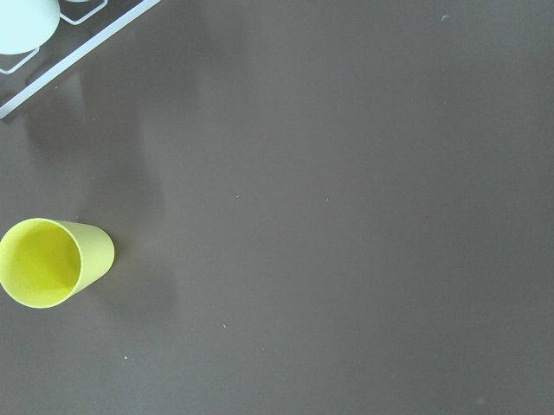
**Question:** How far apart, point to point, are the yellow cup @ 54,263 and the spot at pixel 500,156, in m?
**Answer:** I'd say 0.447 metres.

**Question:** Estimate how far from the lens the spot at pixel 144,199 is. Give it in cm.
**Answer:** It's roughly 41.0 centimetres from the lens.

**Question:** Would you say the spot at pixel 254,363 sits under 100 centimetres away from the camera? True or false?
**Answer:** True

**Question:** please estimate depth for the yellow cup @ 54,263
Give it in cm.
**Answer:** The camera is 39.1 centimetres from the yellow cup @ 54,263.

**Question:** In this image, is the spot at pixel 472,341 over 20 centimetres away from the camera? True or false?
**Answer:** True

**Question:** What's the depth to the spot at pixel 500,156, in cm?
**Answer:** The depth is 39.2 centimetres.

